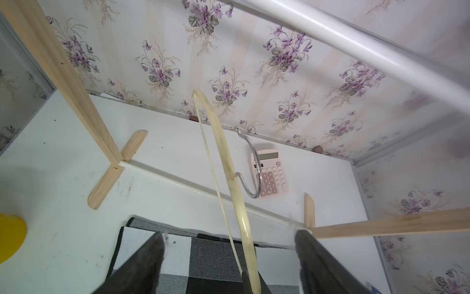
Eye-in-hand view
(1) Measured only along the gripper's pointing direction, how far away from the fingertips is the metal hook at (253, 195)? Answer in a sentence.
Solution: The gripper's remaining advance to be level with the metal hook at (253, 195) is 33.7 centimetres.
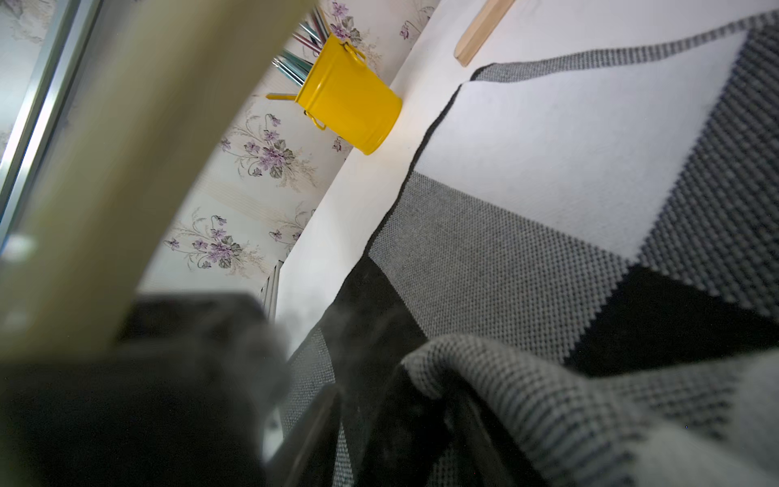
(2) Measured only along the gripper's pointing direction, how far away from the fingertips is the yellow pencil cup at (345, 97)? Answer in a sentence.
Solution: The gripper's remaining advance to be level with the yellow pencil cup at (345, 97) is 32.0 centimetres.
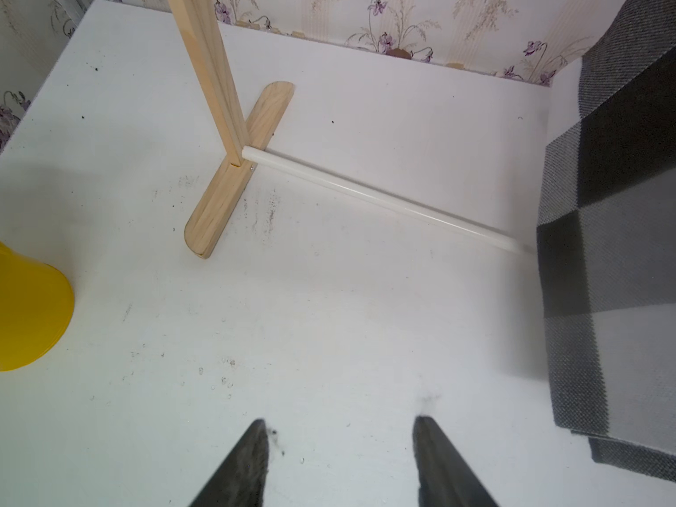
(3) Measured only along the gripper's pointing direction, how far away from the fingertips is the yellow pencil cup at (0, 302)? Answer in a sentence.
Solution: The gripper's remaining advance to be level with the yellow pencil cup at (0, 302) is 11.7 centimetres.
